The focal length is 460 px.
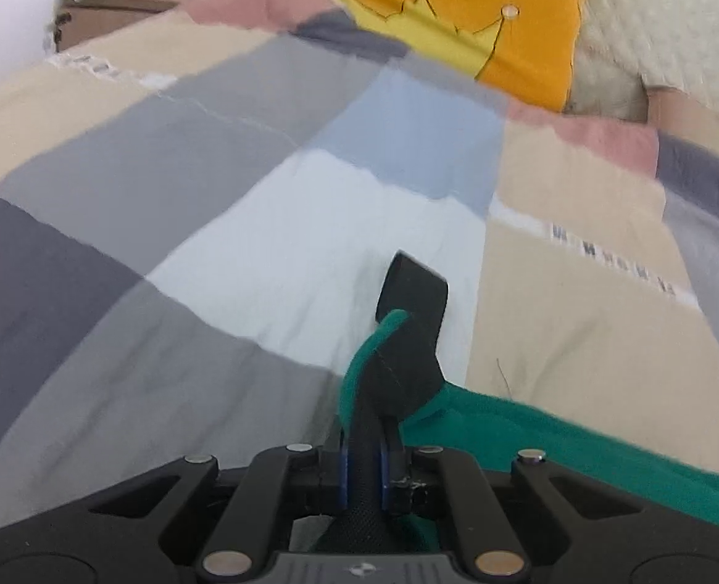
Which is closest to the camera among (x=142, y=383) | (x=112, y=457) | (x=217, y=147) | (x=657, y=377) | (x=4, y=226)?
(x=112, y=457)

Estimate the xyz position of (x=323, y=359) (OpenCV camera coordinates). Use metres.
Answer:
(-0.017, 0.032, 0.219)

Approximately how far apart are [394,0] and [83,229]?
702 mm

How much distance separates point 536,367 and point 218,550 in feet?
0.743

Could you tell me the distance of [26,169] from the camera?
27.2 centimetres

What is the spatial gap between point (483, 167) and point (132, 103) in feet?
1.098

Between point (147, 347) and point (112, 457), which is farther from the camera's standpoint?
point (147, 347)

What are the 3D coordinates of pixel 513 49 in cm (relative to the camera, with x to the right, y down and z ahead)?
(25.3, -40.8, 67.3)

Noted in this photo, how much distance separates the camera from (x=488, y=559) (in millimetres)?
59

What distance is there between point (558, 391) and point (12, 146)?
438 mm

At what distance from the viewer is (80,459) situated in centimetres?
14.9

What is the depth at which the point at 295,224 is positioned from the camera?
0.290m

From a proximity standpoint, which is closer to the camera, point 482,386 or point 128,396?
point 128,396

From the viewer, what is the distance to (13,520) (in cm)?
12.1

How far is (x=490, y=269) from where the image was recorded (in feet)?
1.010

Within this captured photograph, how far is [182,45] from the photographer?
49.2cm

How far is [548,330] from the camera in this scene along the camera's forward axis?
0.277m

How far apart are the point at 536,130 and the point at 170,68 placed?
433 millimetres

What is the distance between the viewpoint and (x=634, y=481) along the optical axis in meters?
0.160

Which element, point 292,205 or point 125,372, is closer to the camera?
point 125,372

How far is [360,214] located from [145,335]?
0.169 metres

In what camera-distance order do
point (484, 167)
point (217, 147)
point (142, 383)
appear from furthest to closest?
point (484, 167), point (217, 147), point (142, 383)

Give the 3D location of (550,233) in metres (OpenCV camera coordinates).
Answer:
(0.162, -0.051, 0.371)
